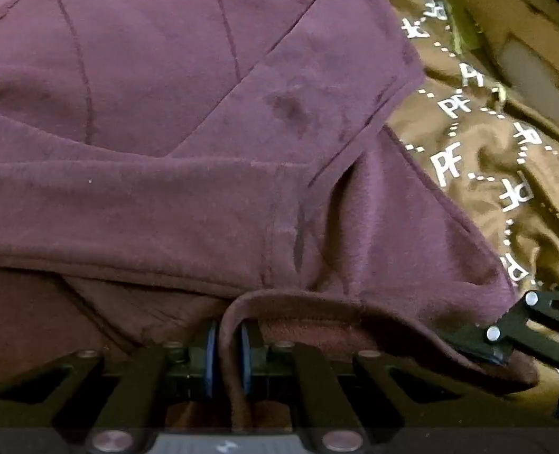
[request] Tell me the distance from the viewpoint to the spot at pixel (194, 67). (Unit: centimeters) Tell me briefly.
[reply] 26.3 cm or so.
[request] camera to the spot at pixel (210, 151) distance pls
(Unit: centimeters) Tell me briefly.
[reply] Depth: 24.2 cm.
[request] By how much does the camera's distance to the spot at pixel (551, 148) exceed its distance to the spot at pixel (168, 215) in centimeters? Answer in a sentence.
[reply] It's 10.7 cm farther away.
